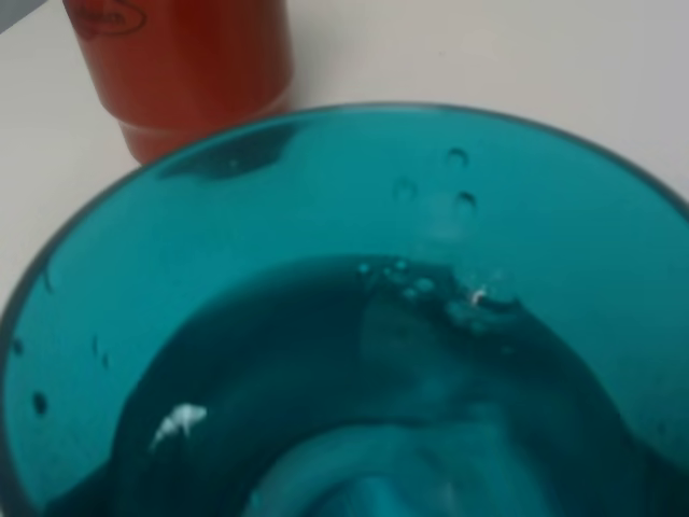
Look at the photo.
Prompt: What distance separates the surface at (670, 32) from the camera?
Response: 35.3 centimetres

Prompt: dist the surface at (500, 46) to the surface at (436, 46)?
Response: 3.4 centimetres

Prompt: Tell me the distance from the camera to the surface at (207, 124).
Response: 26.5 centimetres

